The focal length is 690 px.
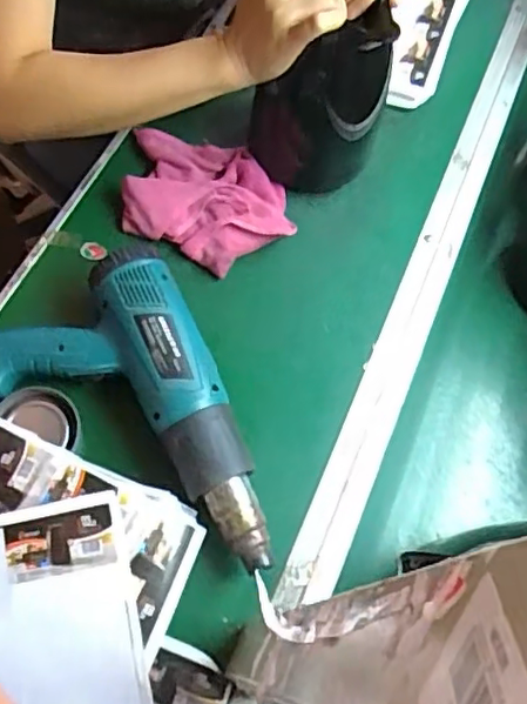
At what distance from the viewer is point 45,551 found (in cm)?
50.5

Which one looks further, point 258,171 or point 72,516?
point 258,171

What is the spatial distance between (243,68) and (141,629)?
0.448m

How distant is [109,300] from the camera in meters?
0.579

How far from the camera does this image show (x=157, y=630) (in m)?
0.514

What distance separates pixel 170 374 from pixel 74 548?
145mm

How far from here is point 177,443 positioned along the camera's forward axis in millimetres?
546

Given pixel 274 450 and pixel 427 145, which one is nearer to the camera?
pixel 274 450

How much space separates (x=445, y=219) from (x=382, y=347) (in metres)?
0.163

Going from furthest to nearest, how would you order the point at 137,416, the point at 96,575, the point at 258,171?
the point at 258,171
the point at 137,416
the point at 96,575

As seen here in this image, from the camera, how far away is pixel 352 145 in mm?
722

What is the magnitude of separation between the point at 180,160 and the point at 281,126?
0.367ft

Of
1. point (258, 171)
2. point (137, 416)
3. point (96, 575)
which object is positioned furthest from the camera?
point (258, 171)

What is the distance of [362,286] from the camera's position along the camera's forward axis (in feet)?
2.201

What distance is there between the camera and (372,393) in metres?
0.643

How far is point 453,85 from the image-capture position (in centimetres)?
79.6

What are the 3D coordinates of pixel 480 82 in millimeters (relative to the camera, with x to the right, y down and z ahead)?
(252, -315, 800)

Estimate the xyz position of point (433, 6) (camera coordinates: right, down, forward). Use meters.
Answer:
(0.211, -0.429, 0.836)

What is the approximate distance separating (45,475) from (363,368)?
0.299 m

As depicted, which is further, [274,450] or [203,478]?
[274,450]

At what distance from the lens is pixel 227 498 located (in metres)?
0.544

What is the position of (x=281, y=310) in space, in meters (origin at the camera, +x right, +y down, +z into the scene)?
(0.016, -0.041, 0.669)

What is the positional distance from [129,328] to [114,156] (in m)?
0.235
